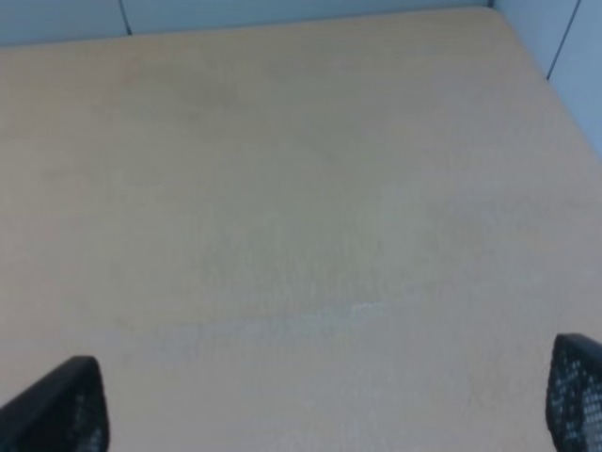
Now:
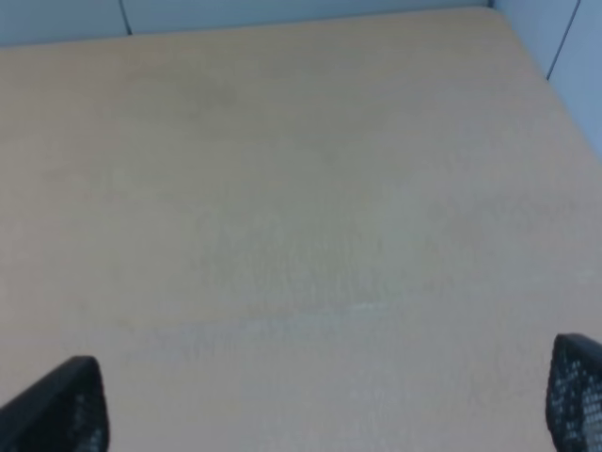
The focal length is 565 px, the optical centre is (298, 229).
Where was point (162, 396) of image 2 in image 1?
[161, 396]
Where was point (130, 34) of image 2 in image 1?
[130, 34]
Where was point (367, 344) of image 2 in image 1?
[367, 344]
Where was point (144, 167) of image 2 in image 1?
[144, 166]
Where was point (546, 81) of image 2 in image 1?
[547, 81]
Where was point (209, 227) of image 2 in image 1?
[209, 227]
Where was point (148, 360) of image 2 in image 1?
[147, 360]
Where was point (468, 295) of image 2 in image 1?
[469, 295]
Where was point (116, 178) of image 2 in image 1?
[115, 178]
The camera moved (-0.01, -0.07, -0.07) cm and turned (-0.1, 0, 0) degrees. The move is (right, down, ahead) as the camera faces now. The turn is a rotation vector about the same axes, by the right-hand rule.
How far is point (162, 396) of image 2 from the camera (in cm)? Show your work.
In image 1: (161, 396)
Lens distortion: small
With the camera's turn undone = (161, 396) rotated by (0.1, 0, 0) degrees = (161, 395)
Shift in x = 161 − 162 = -1 px, too small to triangulate
Estimated depth ≈ 37.7 cm
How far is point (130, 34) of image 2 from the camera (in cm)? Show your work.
In image 1: (130, 34)
Lens distortion: small
With the camera's turn undone = (130, 34) rotated by (0.1, 0, 0) degrees = (130, 33)
Shift in y = 33 − 34 = -1 px, too small to triangulate
Estimated depth ≈ 66.2 cm
